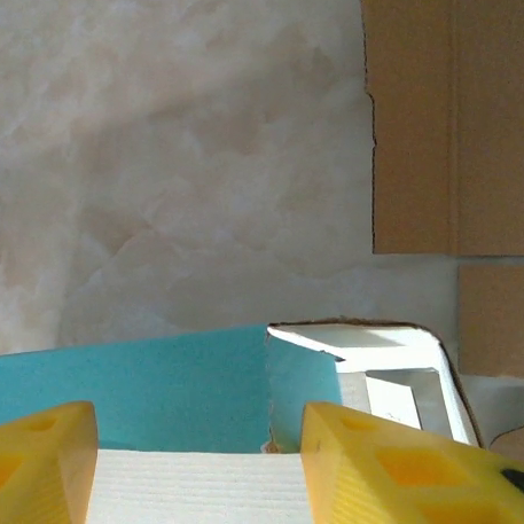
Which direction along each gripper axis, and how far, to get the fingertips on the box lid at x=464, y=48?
11.0 cm to the right, 6.8 cm up, 13.2 cm forward
